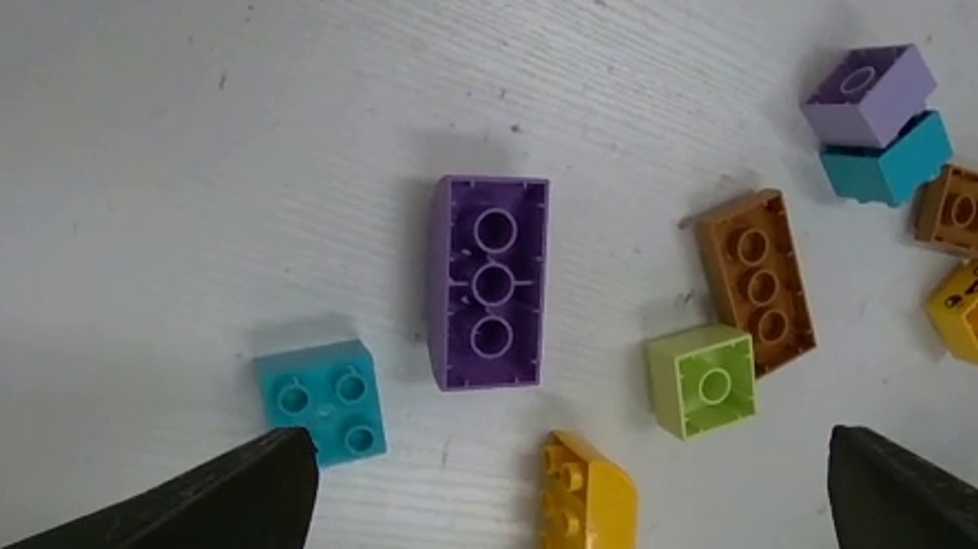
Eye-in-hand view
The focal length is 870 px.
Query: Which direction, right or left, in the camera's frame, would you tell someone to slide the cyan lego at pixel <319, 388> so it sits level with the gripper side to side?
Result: right
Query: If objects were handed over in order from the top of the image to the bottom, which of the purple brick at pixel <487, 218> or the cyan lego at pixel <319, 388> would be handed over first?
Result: the purple brick
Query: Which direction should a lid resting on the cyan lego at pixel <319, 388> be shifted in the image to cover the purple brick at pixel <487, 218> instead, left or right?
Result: right
